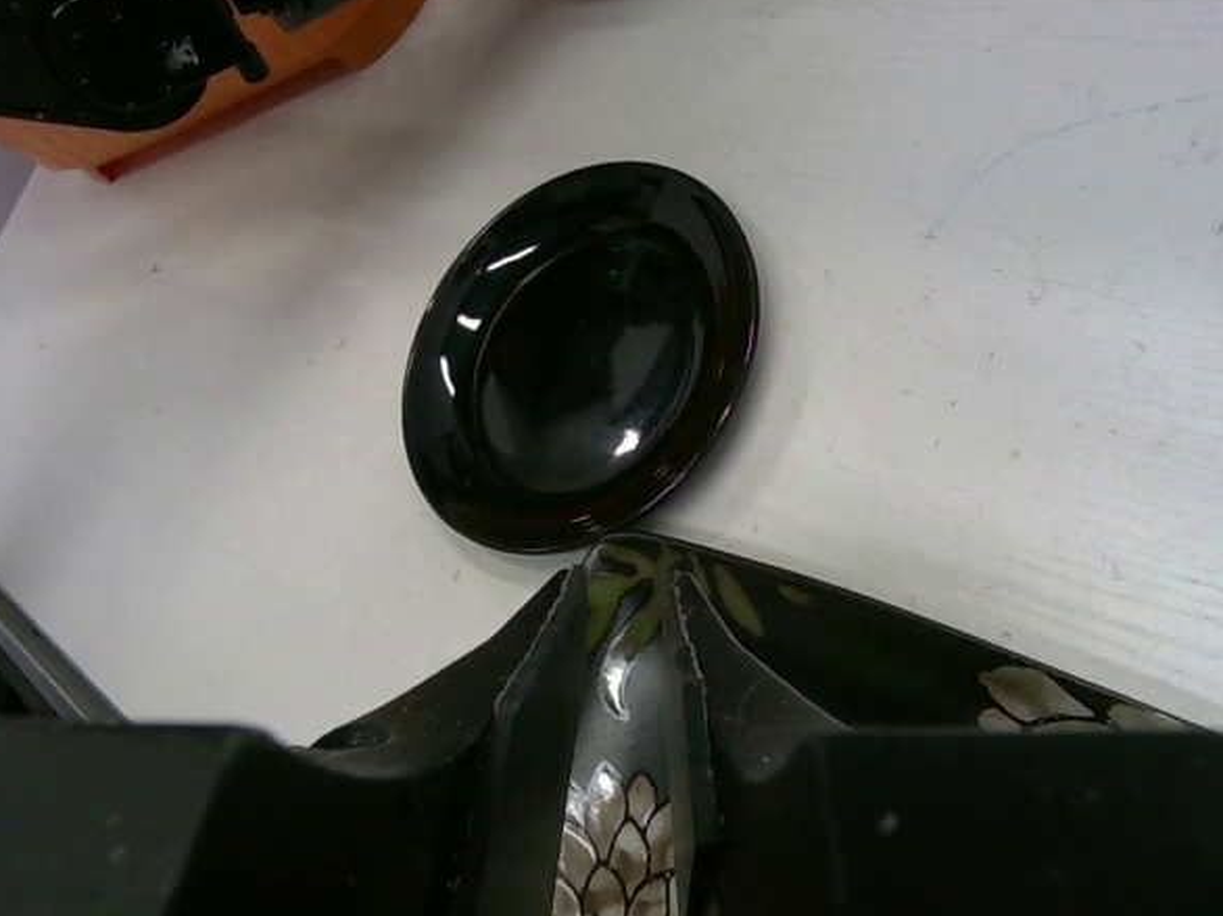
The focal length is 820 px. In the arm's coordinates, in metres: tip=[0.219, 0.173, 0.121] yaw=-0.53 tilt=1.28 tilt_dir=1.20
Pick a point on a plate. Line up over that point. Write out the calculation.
Plate: pixel (585, 345)
Where the gripper would land: (790, 660)
Offset right in the image ≈ -0.075 m
Offset up in the image ≈ 0.122 m
Image right, in the arm's axes = (cos(yaw), sin(yaw)) = (cos(-0.53), sin(-0.53)) = (0.863, -0.506)
Image up, in the arm's axes = (-sin(yaw), cos(yaw)) = (0.506, 0.863)
Move = offset right × image right + offset up × image up = -0.075 × (0.863, -0.506) + 0.122 × (0.506, 0.863) = (-0.003, 0.143) m
New position = tip + move = (0.219, 0.173) + (-0.003, 0.143) = (0.216, 0.316) m
Length of the move = √((-0.003)² + 0.143²) = 0.143 m
Lined up already (within 0.02 m)? 0.143 ≥ 0.02, so no
